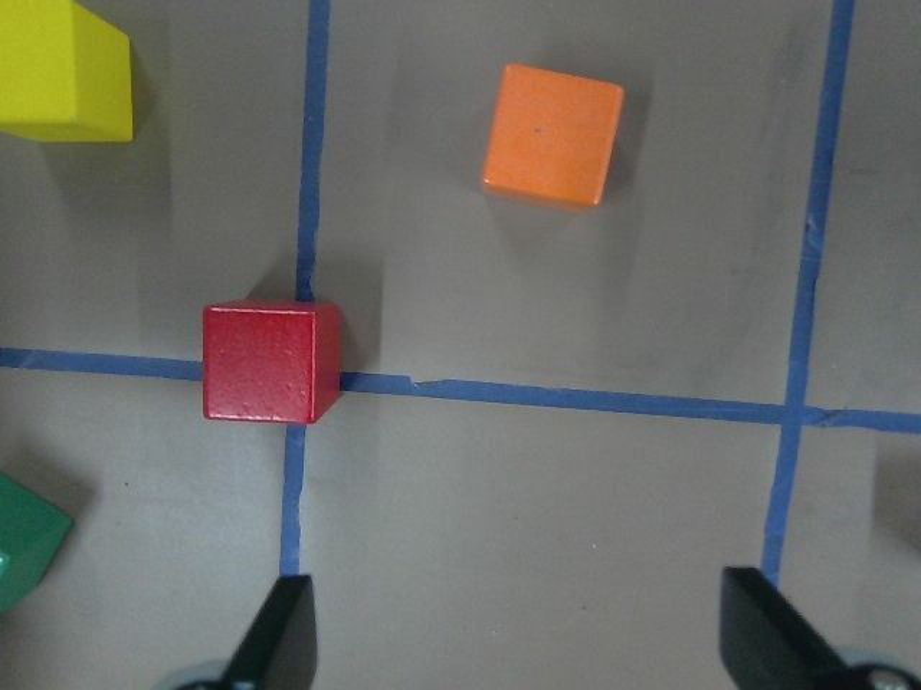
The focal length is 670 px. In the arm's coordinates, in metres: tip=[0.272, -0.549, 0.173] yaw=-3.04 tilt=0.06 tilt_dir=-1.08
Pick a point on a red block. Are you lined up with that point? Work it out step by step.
Red block: at (274, 365)
Where the gripper would land: (496, 438)
Offset right in the image ~ -0.095 m
Offset up in the image ~ 0.044 m
Image right, in the arm's axes = (cos(yaw), sin(yaw)) = (cos(-3.04), sin(-3.04)) = (-0.995, -0.101)
Image up, in the arm's axes = (-sin(yaw), cos(yaw)) = (0.101, -0.995)
Move = offset right * image right + offset up * image up = -0.095 * (-0.995, -0.101) + 0.044 * (0.101, -0.995) = (0.099, -0.034) m
Target = tip + move = (0.272, -0.549) + (0.099, -0.034) = (0.371, -0.583) m
Length of the move = sqrt(0.099**2 + (-0.034)**2) = 0.105 m
Lined up (within 0.02 m)? 0.105 >= 0.02, so no
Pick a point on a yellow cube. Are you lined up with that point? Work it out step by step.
Yellow cube: at (65, 61)
Where the gripper would land: (496, 438)
Offset right in the image ~ -0.173 m
Offset up in the image ~ 0.170 m
Image right, in the arm's axes = (cos(yaw), sin(yaw)) = (cos(-3.04), sin(-3.04)) = (-0.995, -0.101)
Image up, in the arm's axes = (-sin(yaw), cos(yaw)) = (0.101, -0.995)
Move = offset right * image right + offset up * image up = -0.173 * (-0.995, -0.101) + 0.170 * (0.101, -0.995) = (0.189, -0.152) m
Target = tip + move = (0.272, -0.549) + (0.189, -0.152) = (0.461, -0.701) m
Length of the move = sqrt(0.189**2 + (-0.152)**2) = 0.243 m
Lined up (within 0.02 m)? 0.243 >= 0.02, so no
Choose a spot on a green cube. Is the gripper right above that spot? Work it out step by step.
Green cube: at (33, 525)
Where the gripper would land: (496, 438)
Offset right in the image ~ -0.227 m
Offset up in the image ~ -0.035 m
Image right, in the arm's axes = (cos(yaw), sin(yaw)) = (cos(-3.04), sin(-3.04)) = (-0.995, -0.101)
Image up, in the arm's axes = (-sin(yaw), cos(yaw)) = (0.101, -0.995)
Move = offset right * image right + offset up * image up = -0.227 * (-0.995, -0.101) + (-0.035) * (0.101, -0.995) = (0.222, 0.058) m
Target = tip + move = (0.272, -0.549) + (0.222, 0.058) = (0.494, -0.491) m
Length of the move = sqrt(0.222**2 + 0.058**2) = 0.229 m
Lined up (within 0.02 m)? 0.229 >= 0.02, so no
